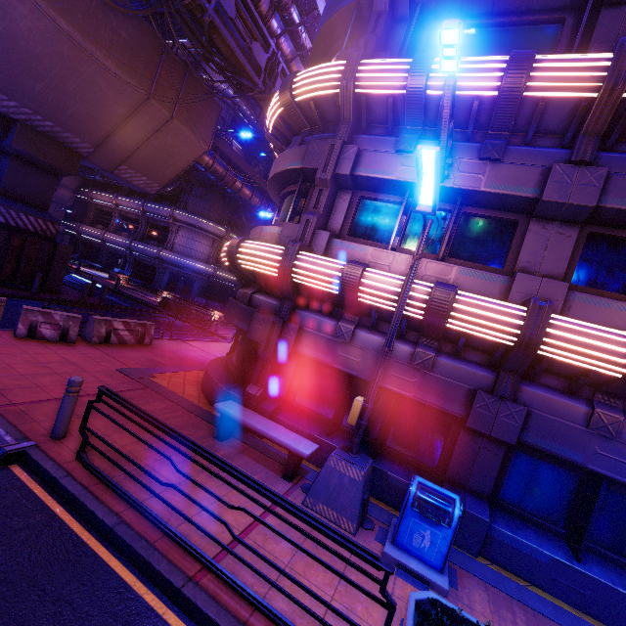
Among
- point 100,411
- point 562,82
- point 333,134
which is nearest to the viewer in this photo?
point 100,411

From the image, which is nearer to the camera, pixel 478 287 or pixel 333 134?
pixel 478 287

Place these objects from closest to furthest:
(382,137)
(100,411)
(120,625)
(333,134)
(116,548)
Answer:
(120,625) → (116,548) → (100,411) → (382,137) → (333,134)

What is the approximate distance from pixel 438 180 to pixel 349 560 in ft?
17.2

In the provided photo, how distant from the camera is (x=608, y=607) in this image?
5.23 meters

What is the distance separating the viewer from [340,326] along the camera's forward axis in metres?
7.43

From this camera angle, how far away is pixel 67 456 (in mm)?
5039

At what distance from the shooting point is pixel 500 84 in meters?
6.12

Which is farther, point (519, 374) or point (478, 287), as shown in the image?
point (478, 287)

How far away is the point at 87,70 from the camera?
13.4m

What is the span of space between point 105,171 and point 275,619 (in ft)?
72.4

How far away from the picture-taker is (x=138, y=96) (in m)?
15.1

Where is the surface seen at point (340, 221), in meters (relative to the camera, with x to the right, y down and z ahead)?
(0.74, -2.43, 8.30)

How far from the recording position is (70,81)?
13508 millimetres

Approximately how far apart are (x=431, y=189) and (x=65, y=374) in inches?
367

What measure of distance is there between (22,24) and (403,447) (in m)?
19.2

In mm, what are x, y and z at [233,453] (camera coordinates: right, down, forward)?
(-1722, 3032, 6762)

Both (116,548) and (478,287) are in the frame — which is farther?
(478,287)

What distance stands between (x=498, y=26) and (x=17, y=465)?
13315 mm

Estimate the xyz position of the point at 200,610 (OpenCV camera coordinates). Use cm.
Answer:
(-124, 326, 342)

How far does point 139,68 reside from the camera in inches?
573

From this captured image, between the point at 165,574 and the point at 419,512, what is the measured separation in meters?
3.83

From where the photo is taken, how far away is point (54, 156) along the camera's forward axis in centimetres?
1545
